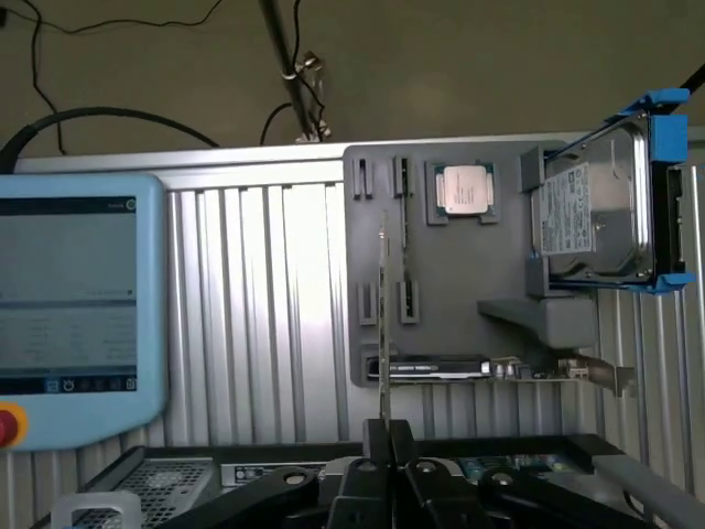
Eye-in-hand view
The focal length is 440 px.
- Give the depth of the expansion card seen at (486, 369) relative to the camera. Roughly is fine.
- around 32 cm
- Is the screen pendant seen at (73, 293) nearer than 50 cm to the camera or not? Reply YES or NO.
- YES
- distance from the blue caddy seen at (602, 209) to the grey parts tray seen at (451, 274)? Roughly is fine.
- around 14 cm
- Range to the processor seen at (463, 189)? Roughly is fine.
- around 38 cm
